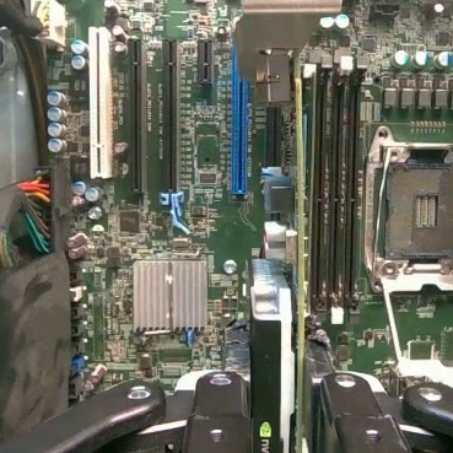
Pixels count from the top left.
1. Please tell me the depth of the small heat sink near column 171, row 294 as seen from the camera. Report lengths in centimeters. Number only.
29.6
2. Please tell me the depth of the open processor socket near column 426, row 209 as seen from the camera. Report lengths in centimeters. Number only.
29.9
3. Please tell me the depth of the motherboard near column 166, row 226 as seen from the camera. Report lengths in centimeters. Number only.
29.6
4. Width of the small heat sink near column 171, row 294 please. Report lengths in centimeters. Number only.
4.5
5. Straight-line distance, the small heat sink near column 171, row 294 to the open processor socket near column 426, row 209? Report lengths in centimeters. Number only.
16.6
